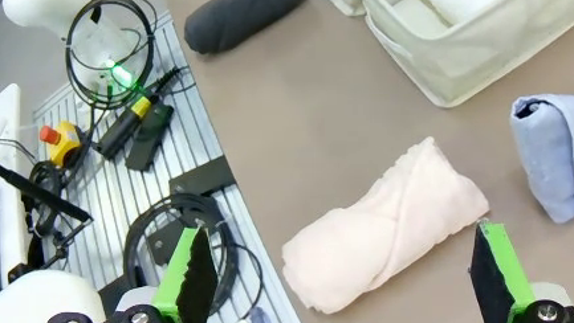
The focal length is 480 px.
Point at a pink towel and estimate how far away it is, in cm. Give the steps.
Location: (357, 245)
Edge pixels: (296, 294), (457, 173)
Span in pixels = √((457 - 296)² + (294 - 173)²) = 201 px
Actual span ≈ 20.9 cm
Depth = focal length × actual span / span in pixels = 480 × 20.9 / 201 = 49.9 cm
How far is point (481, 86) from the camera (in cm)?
60.4
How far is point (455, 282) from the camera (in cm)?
49.2
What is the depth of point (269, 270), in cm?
71.1
